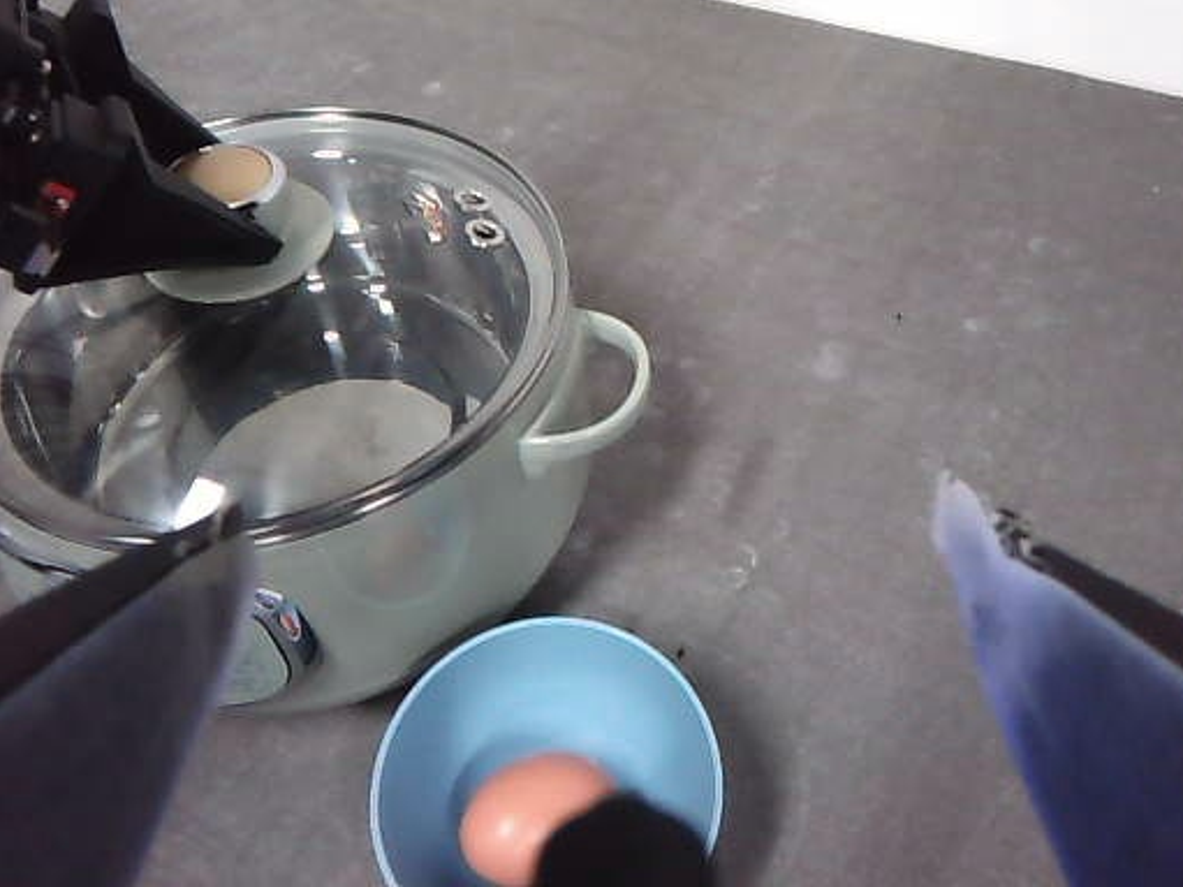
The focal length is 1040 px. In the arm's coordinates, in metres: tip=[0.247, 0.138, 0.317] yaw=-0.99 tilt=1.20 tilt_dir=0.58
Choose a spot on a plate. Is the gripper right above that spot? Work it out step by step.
Plate: pixel (427, 749)
Spot straight below the gripper: below the picture
Error right in the picture ≈ -0.061 m
Error up in the picture ≈ 0.099 m
Picture right, in the arm's axes = (cos(yaw), sin(yaw)) = (cos(-0.99), sin(-0.99)) = (0.549, -0.836)
Picture up, in the arm's axes = (-sin(yaw), cos(yaw)) = (0.836, 0.549)
Move = error right · picture right + error up · picture up = -0.061 · (0.549, -0.836) + 0.099 · (0.836, 0.549) = (0.049, 0.105) m
Goal = tip + move = (0.247, 0.138) + (0.049, 0.105) = (0.296, 0.243) m
Length of the move = √(0.049² + 0.105²) = 0.116 m
Lined up (within 0.02 m)? 0.116 ≥ 0.02, so no
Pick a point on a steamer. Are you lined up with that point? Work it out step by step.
Steamer: pixel (427, 563)
Spot straight below the gripper: below the picture
Error right in the picture ≈ -0.061 m
Error up in the picture ≈ 0.138 m
Picture right, in the arm's axes = (cos(yaw), sin(yaw)) = (cos(-0.99), sin(-0.99)) = (0.549, -0.836)
Picture up, in the arm's axes = (-sin(yaw), cos(yaw)) = (0.836, 0.549)
Move = error right · picture right + error up · picture up = -0.061 · (0.549, -0.836) + 0.138 · (0.836, 0.549) = (0.082, 0.127) m
Goal = tip + move = (0.247, 0.138) + (0.082, 0.127) = (0.329, 0.265) m
Length of the move = √(0.082² + 0.127²) = 0.151 m
Lined up (within 0.02 m)? 0.151 ≥ 0.02, so no
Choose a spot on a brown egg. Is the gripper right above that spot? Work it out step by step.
Brown egg: pixel (535, 807)
Spot straight below the gripper: below the picture
Error right in the picture ≈ -0.020 m
Error up in the picture ≈ 0.077 m
Picture right, in the arm's axes = (cos(yaw), sin(yaw)) = (cos(-0.99), sin(-0.99)) = (0.549, -0.836)
Picture up, in the arm's axes = (-sin(yaw), cos(yaw)) = (0.836, 0.549)
Move = error right · picture right + error up · picture up = -0.020 · (0.549, -0.836) + 0.077 · (0.836, 0.549) = (0.053, 0.059) m
Goal = tip + move = (0.247, 0.138) + (0.053, 0.059) = (0.300, 0.197) m
Length of the move = √(0.053² + 0.059²) = 0.079 m
Lined up (within 0.02 m)? 0.079 ≥ 0.02, so no
